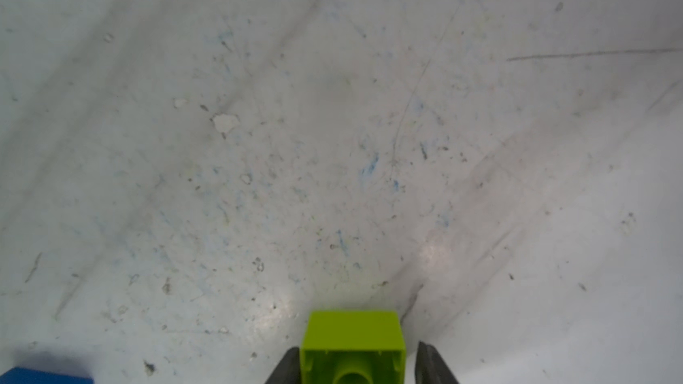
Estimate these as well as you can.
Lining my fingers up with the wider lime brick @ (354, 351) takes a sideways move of 0.3 centimeters to the left.
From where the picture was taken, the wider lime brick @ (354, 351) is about 8.2 centimeters away.
